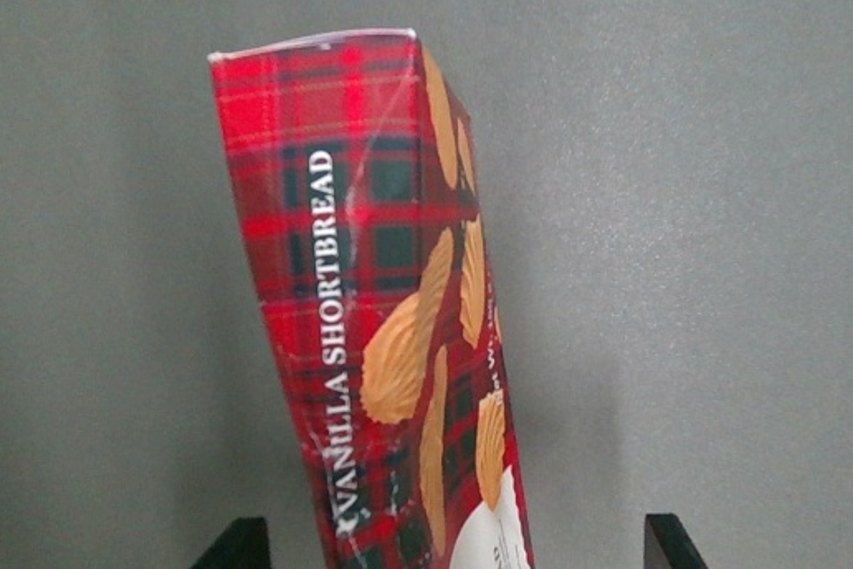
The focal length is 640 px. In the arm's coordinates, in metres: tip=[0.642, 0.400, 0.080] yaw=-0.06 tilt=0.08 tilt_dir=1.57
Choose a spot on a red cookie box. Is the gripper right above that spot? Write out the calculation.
Red cookie box: pixel (399, 391)
Going straight down, the gripper lands at: (451, 521)
Error right in the image ≈ -0.007 m
Error up in the image ≈ 0.041 m
Image right, in the arm's axes = (cos(yaw), sin(yaw)) = (cos(-0.06), sin(-0.06)) = (0.998, -0.060)
Image up, in the arm's axes = (-sin(yaw), cos(yaw)) = (0.060, 0.998)
Move = error right × image right + error up × image up = -0.007 × (0.998, -0.060) + 0.041 × (0.060, 0.998) = (-0.005, 0.041) m
Goal = tip + move = (0.642, 0.400) + (-0.005, 0.041) = (0.637, 0.441) m
Length of the move = √((-0.005)² + 0.041²) = 0.041 m
Lined up (within 0.02 m)? 0.041 ≥ 0.02, so no
